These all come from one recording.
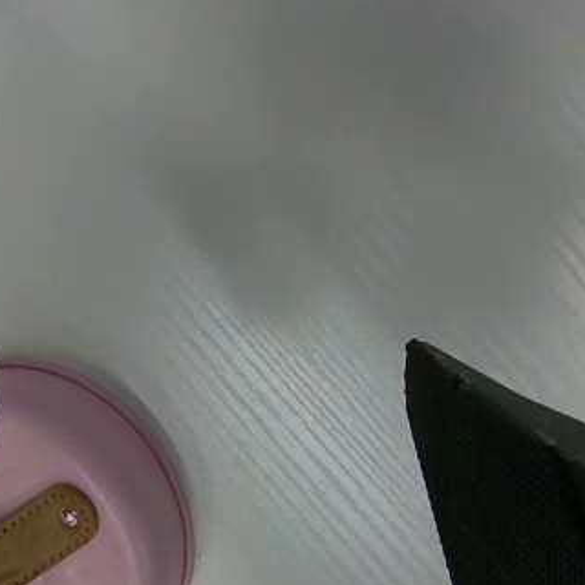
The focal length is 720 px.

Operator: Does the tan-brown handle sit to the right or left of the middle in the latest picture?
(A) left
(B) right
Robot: A
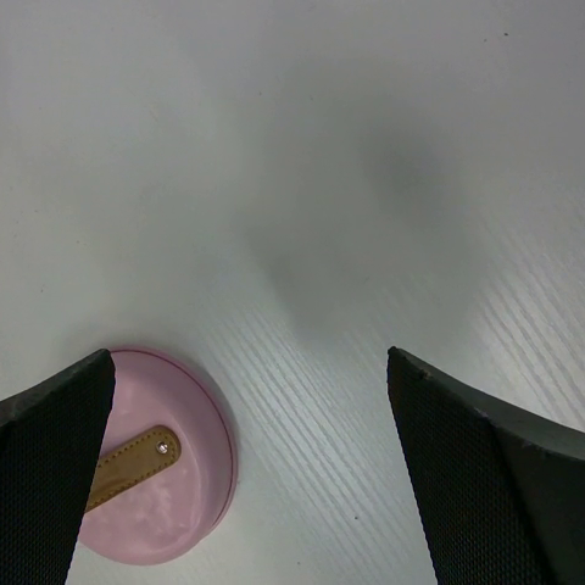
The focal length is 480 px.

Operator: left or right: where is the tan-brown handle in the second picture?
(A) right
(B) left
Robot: B
